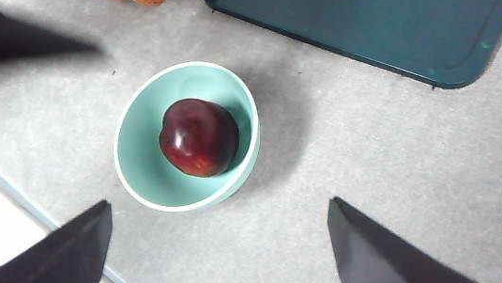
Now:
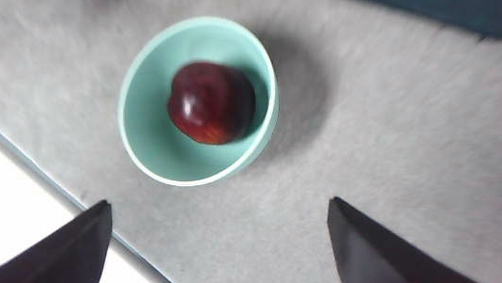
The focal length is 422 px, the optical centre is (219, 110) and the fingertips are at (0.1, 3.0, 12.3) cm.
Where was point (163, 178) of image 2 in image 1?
[153, 203]
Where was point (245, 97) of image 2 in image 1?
[230, 132]
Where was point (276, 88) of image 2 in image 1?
[258, 124]
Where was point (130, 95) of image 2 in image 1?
[124, 129]
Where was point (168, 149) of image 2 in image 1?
[158, 179]
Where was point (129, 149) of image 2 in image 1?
[122, 178]
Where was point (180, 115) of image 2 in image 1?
[171, 147]
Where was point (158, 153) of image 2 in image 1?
[148, 182]
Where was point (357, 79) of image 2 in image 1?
[329, 119]
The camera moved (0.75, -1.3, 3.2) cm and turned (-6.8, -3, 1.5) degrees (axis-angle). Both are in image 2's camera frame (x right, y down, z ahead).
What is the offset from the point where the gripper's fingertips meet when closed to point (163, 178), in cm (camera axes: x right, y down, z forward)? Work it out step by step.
In image 1: (153, 203)
Lens distortion: small
With the camera's turn undone = (153, 203) rotated by (6.8, 3, -1.5) degrees = (178, 153)
Disparity in y = 153 - 178 = -25 px
Pixels from centre = 153 - 110 = 43 px
Depth = (focal length * move down - pixels from centre * move ahead) / disparity = (422 * (-1.3) - 43 * 3.2) / (-25) = (-548.6 - 137.6) / (-25) = -686.2 / (-25) = 27.4 cm
Right of the camera = (x - centre x) * depth / focal length = (163 - 219) * 27.4 / 422 = -3.6 cm
Down from the camera = (y - centre y) * depth / focal length = (178 - 110) * 27.4 / 422 = 4.4 cm
Offset = (right, down, depth) - fingertips = (-3.6, 4.4, 27.4) - (0.1, 3.0, 12.3) = (-3.7, 1.4, 15.1) cm
Is that point where the fingertips would close? no
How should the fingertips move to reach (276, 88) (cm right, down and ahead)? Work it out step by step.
In image 1: (258, 124)
Lens distortion: small
With the camera's turn undone = (258, 124) rotated by (6.8, 3, -1.5) degrees = (280, 72)
Disparity in y = 72 - 88 = -16 px
Pixels from centre = 72 - 110 = -38 px
Depth = (focal length * move down - pixels from centre * move ahead) / disparity = (422 * (-1.3) - (-38) * 3.2) / (-16) = (-548.6 - (-121.6)) / (-16) = -427 / (-16) = 26.7 cm
Right of the camera = (x - centre x) * depth / focal length = (276 - 219) * 26.7 / 422 = 3.6 cm
Down from the camera = (y - centre y) * depth / focal length = (88 - 110) * 26.7 / 422 = -1.4 cm
Offset = (right, down, depth) - fingertips = (3.6, -1.4, 26.7) - (0.1, 3.0, 12.3) = (3.5, -4.4, 14.4) cm
Is that point where the fingertips would close? no
